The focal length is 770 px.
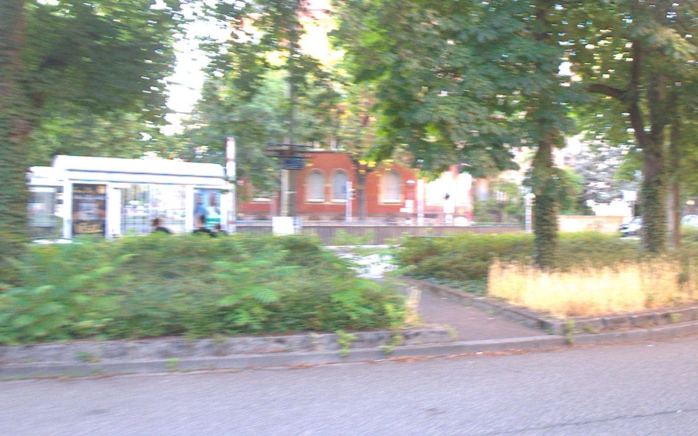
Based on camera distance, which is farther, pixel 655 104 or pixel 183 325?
pixel 655 104

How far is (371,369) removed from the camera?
791 cm

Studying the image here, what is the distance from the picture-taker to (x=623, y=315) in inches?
404

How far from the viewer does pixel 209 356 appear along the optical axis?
790cm

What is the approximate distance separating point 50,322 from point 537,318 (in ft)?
19.7

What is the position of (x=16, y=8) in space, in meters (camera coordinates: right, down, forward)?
(-4.07, -2.45, 9.57)

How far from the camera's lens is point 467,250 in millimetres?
15487

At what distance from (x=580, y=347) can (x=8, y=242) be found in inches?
279

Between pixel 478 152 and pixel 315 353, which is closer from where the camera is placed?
pixel 315 353

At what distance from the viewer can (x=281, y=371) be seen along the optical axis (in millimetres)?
7850

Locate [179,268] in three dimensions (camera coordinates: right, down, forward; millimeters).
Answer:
(-2110, 606, 9749)

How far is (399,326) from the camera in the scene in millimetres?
8855

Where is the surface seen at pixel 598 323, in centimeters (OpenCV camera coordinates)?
(326, 131, 1004)

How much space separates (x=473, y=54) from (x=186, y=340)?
6100 millimetres

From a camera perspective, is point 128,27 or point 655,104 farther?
point 655,104

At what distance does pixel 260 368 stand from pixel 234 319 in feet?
2.50

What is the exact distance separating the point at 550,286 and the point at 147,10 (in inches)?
296

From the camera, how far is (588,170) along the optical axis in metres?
66.3

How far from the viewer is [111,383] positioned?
7192 mm

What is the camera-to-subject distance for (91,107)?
12.1m

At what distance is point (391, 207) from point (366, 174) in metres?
4.14

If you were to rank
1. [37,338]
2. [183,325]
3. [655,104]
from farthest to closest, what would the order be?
[655,104], [183,325], [37,338]

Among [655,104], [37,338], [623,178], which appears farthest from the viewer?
[623,178]
